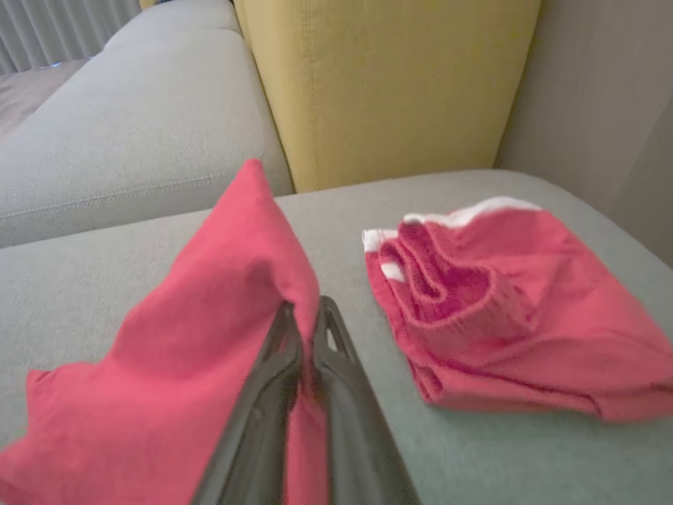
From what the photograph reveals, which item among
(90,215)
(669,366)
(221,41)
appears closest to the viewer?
(669,366)

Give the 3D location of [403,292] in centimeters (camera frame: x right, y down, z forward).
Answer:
(4.5, 2.7, 23.6)

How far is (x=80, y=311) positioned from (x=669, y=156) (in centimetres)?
57.9

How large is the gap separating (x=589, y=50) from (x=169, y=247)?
48.9 cm

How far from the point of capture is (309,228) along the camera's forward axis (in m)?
0.33

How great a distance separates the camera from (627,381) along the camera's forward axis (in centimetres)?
17.6

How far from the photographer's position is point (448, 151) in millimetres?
518

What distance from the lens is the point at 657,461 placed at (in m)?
0.18

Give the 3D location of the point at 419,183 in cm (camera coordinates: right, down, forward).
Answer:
(9.6, -8.0, 42.4)

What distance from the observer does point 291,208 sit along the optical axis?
1.220 ft

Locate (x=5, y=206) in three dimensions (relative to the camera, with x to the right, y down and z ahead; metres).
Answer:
(-0.491, -0.071, 0.463)

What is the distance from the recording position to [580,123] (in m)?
0.43

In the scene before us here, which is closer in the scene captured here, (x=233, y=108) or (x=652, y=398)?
(x=652, y=398)

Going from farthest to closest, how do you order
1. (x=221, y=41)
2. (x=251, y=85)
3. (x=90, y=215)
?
1. (x=221, y=41)
2. (x=251, y=85)
3. (x=90, y=215)

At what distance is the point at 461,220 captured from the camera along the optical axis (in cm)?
24.5

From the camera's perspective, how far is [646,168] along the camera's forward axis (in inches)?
15.40

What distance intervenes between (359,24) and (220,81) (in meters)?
0.51

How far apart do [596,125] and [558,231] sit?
0.760 feet

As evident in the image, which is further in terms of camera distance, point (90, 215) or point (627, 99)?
point (90, 215)

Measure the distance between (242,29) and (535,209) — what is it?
1.56 meters

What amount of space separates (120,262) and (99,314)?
66 mm

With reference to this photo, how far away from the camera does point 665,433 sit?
194mm

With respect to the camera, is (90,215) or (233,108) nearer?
(90,215)
